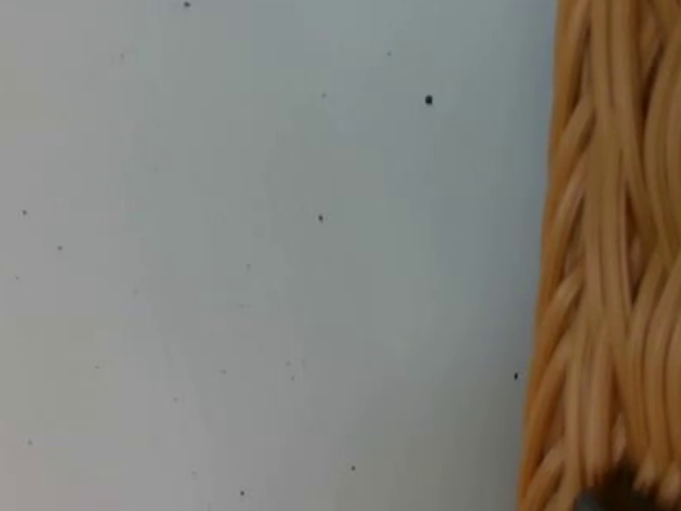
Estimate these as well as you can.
**Question:** What's the distance from my viewpoint to the spot at pixel (293, 477)? Report lengths in inches. Return JSON.
**Answer:** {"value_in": 8.5}

**Question:** camera to the woven wall at (671, 233) distance pls
Report lengths in inches. Return JSON.
**Answer:** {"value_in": 5.6}

**Question:** Which is nearer to us in this shot, the spot at pixel (117, 177) or the spot at pixel (401, 310)? Return JSON.
**Answer:** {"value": "spot at pixel (117, 177)"}

**Question:** Find the depth of the spot at pixel (462, 310). Report lengths in inches. Return JSON.
**Answer:** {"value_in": 9.5}

**Question:** Depth reading at the spot at pixel (215, 269)? Report lengths in inches. Return JSON.
**Answer:** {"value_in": 8.3}

**Question:** The spot at pixel (357, 321): more than 20 inches from the lens or not? Return JSON.
**Answer:** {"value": false}

